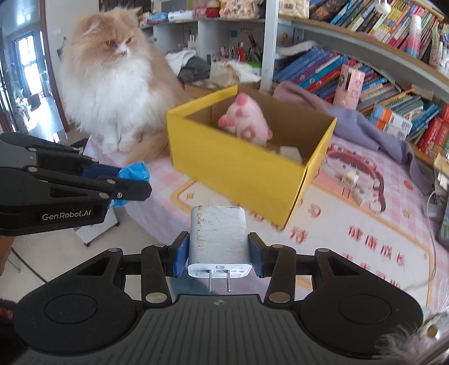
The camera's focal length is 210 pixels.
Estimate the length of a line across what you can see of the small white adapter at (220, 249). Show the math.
True span ≈ 4.9 cm
Edges: (219, 278), (222, 206)
Apparent span = sqrt((222 - 219)^2 + (278 - 206)^2) = 72 px
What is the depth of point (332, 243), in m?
0.282
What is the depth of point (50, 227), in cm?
8.3
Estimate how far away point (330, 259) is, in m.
0.077
